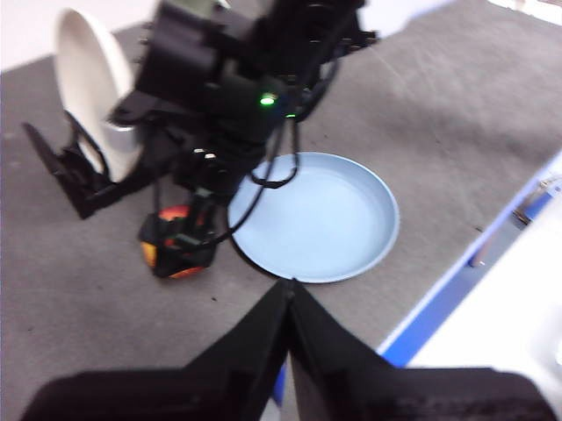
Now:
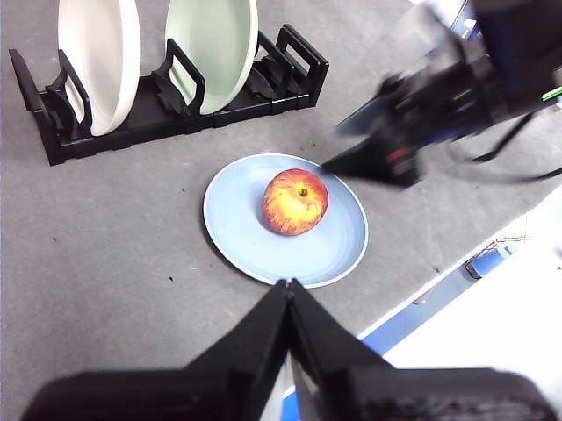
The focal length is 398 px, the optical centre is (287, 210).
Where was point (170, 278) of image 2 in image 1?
[213, 299]
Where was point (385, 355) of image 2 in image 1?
[444, 328]
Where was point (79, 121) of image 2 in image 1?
[100, 173]
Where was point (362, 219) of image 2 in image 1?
[389, 197]
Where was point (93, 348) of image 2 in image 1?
hidden
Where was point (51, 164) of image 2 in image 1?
[82, 218]
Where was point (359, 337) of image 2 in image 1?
[413, 315]
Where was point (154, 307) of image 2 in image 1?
[205, 330]
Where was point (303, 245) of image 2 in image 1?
[335, 237]
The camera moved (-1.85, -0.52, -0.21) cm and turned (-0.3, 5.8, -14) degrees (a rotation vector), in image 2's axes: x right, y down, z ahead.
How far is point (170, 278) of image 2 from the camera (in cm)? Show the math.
Match in image 1: (213, 299)
Lens distortion: small
With the camera's turn undone = (213, 299) rotated by (0.3, -5.8, 14) degrees = (151, 273)
Parallax in x = 151 − 170 = -19 px
Pixels from centre = 151 − 287 = -136 px
Depth = (focal length × move right − pixels from centre × move ahead) ÷ parallax = (398 × (-1.85) − (-136) × (-0.21)) ÷ (-19) = (-736.3 − 28.56) ÷ (-19) = -764.86 ÷ (-19) = 40.3 cm
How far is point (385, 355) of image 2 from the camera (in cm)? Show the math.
Match in image 1: (444, 328)
Lens distortion: small
With the camera's turn undone = (444, 328) rotated by (0.3, -5.8, 14) degrees = (368, 351)
Parallax in x = 368 − 385 = -17 px
Pixels from centre = 368 − 287 = 81 px
Depth = (focal length × move right − pixels from centre × move ahead) ÷ parallax = (398 × (-1.85) − 81 × (-0.21)) ÷ (-17) = (-736.3 − (-17.01)) ÷ (-17) = -719.29 ÷ (-17) = 42.3 cm
